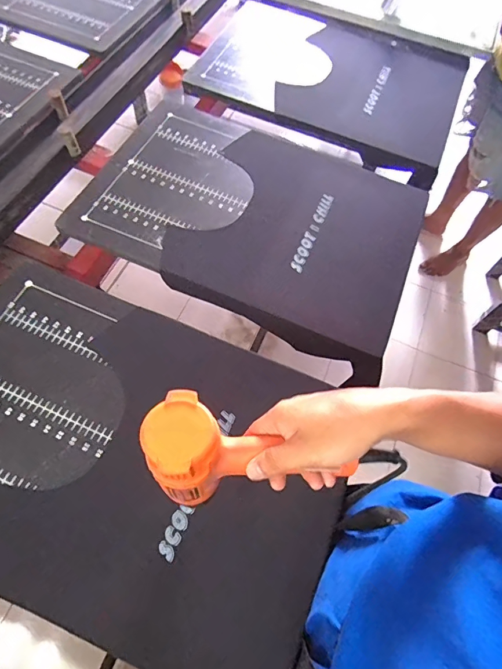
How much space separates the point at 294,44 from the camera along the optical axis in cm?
110.6

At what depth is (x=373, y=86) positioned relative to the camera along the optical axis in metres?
1.020

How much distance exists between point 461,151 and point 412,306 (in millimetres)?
747

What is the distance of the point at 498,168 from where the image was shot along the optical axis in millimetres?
1428

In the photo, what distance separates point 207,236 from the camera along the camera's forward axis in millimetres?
748

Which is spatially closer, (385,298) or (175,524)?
(175,524)

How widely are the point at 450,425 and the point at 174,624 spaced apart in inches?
15.56

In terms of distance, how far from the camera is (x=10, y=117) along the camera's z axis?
83.0 centimetres

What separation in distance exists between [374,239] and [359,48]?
24.93 inches

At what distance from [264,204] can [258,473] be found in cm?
58.3

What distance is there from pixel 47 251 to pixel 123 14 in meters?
0.697

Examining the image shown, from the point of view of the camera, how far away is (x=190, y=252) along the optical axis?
2.376 feet

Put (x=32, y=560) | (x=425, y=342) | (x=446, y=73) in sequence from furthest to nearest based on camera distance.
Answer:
(x=425, y=342)
(x=446, y=73)
(x=32, y=560)

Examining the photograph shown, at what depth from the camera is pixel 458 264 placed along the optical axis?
1907mm

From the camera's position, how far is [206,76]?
96.4 cm

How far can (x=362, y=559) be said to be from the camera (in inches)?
17.01

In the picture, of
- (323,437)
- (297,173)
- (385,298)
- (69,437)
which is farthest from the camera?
(297,173)

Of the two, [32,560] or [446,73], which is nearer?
[32,560]

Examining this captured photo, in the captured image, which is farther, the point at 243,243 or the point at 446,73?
the point at 446,73

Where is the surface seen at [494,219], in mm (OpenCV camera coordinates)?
(999, -471, 1687)

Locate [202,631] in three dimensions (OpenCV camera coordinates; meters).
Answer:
(-0.057, 0.349, 0.484)

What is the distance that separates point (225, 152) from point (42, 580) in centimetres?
77.6

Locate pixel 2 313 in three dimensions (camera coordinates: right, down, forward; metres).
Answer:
(-0.382, -0.033, 0.632)
